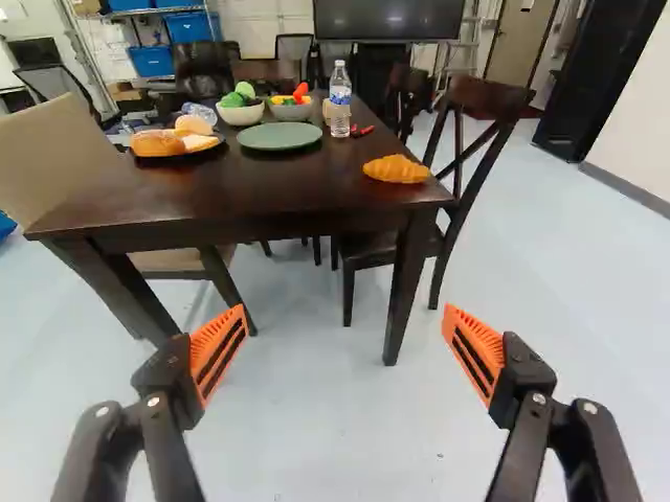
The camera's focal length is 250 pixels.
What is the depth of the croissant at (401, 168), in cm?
52.3
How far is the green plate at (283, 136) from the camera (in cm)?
74.4
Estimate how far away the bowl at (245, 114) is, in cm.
79.7
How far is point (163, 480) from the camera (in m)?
0.079
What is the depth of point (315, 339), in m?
1.003
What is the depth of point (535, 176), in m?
2.181
